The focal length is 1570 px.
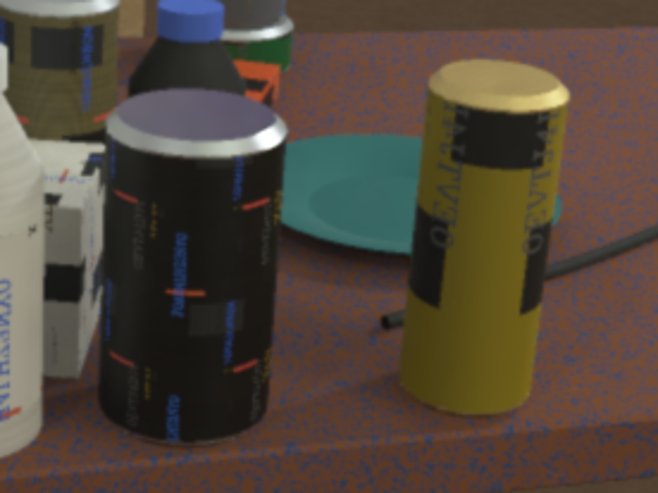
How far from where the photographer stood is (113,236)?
1.858ft

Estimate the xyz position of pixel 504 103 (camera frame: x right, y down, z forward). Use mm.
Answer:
(64, -52, 574)

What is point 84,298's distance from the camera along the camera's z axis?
2.069 ft

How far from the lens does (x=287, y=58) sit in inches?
39.97

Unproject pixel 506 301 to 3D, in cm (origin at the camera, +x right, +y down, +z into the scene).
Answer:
(6.7, 2.1, 60.5)

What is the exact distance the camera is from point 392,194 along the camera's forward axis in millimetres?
832

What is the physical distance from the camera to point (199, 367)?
1.879 ft

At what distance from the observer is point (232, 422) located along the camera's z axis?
1.932 ft

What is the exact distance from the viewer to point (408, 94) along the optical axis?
1.006m

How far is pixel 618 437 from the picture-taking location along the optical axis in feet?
2.104

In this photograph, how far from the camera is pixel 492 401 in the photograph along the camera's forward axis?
24.49 inches
